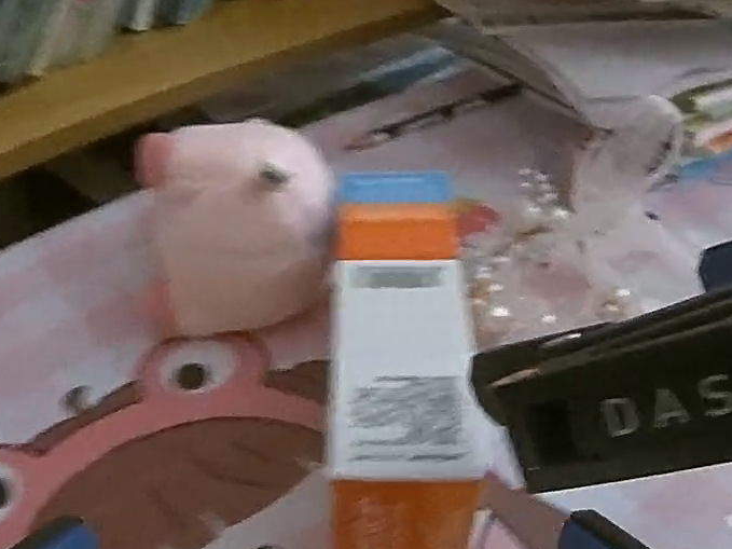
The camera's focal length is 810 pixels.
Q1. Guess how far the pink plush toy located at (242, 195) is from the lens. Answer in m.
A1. 0.275m

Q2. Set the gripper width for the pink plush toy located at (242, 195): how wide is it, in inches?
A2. 2.7in

